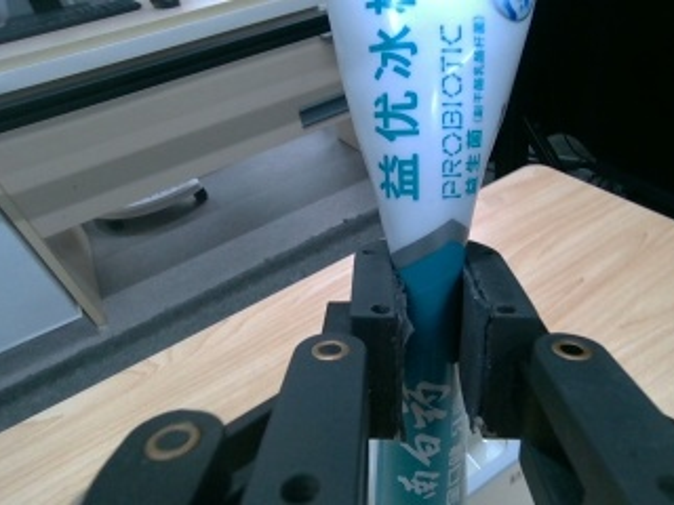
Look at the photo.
<question>Find the real distance, not the image one, between the surface at (188,51) and the surface at (268,301). Answer in meters. Answer in JSON.</question>
<answer>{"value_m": 0.69}</answer>
<question>In three-dimensional space, how far apart are the surface at (264,95) and the surface at (554,350)? Answer in meters. Answer in JSON.</question>
<answer>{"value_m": 1.39}</answer>
<question>Checking: how far is the surface at (268,301) from my camera right now? Answer in meters. Answer in JSON.</question>
<answer>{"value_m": 0.47}</answer>
<question>How far does the surface at (188,51) lie from the point of view of this shot? Answer in meters. Answer in JSON.</question>
<answer>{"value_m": 0.94}</answer>
<question>Report the depth value at the surface at (268,198). Answer in meters. Answer in JSON.</question>
<answer>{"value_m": 1.83}</answer>
<question>Where along the depth axis is the surface at (554,350), counting from the camera? Answer in meters. Answer in JSON.</question>
<answer>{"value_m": 0.07}</answer>
<question>How far off is the surface at (470,333) from whoever took this picture? Answer in meters. Answer in JSON.</question>
<answer>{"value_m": 0.08}</answer>
